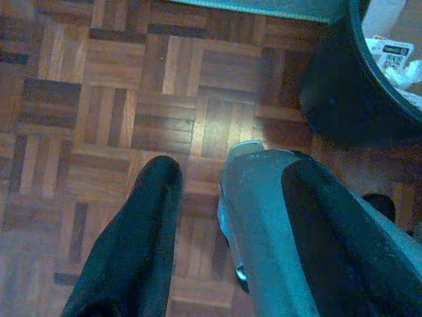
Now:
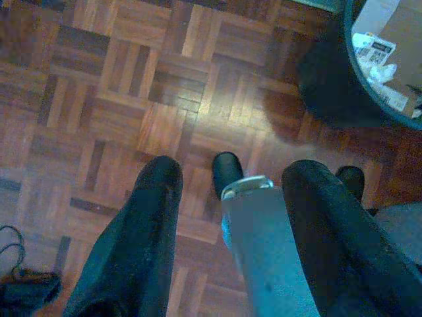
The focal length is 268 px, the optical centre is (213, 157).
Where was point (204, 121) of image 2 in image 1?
[198, 164]
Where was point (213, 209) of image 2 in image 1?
[222, 264]
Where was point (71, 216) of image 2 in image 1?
[57, 296]
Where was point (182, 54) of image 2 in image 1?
[164, 92]
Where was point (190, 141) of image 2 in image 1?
[185, 189]
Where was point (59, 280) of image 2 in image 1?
out of view
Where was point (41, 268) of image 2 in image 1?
out of view
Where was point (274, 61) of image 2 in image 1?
[268, 85]
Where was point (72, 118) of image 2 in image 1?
[48, 180]
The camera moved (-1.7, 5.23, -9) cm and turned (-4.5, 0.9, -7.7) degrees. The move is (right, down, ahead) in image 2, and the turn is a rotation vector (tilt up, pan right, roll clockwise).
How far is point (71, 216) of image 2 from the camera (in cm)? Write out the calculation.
In image 1: (57, 296)
Lens distortion: small
With the camera's turn undone = (57, 296) rotated by (4.5, -0.9, 7.7) degrees = (41, 250)
Shift in y = 250 − 216 = 34 px
Pixels from centre = 250 − 157 = 93 px
Depth = (focal length × move down − pixels from centre × move ahead) / shift = (268 × 5.23 − 93 × (-9)) / 34 = (1401.64 − (-837)) / 34 = 2238.64 / 34 = 65.8 cm
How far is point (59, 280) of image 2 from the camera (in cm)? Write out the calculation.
In image 1: out of view, so can't triangulate
Depth ≈ 65.5 cm
